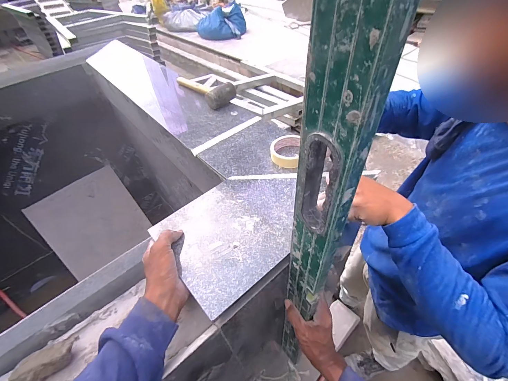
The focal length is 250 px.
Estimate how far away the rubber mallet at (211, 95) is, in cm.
80.9
